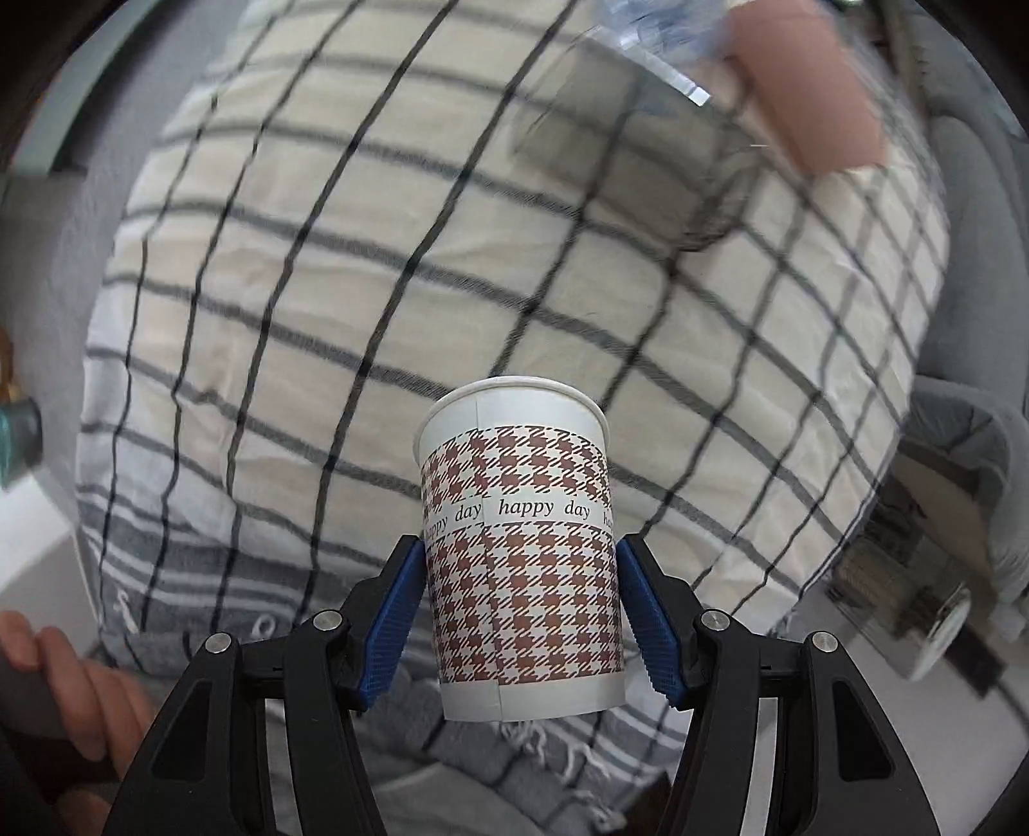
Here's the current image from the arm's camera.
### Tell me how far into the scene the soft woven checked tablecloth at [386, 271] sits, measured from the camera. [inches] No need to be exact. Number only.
6

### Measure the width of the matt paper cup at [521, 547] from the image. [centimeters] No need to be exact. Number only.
5

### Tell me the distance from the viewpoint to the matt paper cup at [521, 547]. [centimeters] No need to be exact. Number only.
9

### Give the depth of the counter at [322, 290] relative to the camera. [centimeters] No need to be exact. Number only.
16

